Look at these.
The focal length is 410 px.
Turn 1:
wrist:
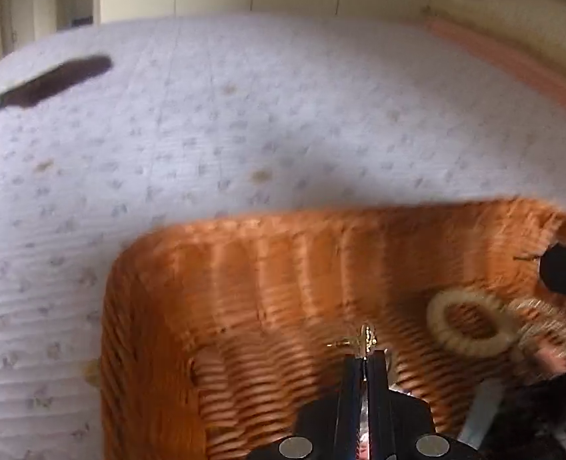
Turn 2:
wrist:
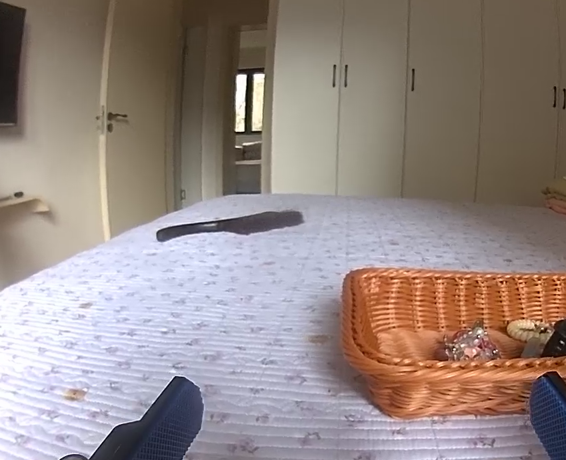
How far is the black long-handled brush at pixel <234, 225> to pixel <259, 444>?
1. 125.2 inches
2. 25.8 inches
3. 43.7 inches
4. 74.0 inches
2
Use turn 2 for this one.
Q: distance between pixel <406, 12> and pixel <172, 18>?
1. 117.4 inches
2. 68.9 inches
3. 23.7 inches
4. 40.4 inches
2
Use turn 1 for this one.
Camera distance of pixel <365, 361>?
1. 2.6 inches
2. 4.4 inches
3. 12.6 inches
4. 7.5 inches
2
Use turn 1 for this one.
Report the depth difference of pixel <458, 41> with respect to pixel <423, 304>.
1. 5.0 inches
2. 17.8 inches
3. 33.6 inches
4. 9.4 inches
3
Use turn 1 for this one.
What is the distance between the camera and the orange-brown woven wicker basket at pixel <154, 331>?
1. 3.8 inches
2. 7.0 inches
2
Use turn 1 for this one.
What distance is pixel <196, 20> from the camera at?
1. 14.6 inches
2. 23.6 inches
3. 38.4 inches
3
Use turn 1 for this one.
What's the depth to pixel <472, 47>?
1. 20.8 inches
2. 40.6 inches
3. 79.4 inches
2
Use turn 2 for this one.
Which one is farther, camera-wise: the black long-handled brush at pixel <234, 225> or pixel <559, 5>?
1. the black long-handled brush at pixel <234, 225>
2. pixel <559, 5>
2
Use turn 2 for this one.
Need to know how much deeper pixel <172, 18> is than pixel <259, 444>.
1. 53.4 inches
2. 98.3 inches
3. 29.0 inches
2
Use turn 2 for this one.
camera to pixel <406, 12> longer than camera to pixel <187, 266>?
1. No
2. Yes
2
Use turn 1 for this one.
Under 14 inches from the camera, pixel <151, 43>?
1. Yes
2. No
2
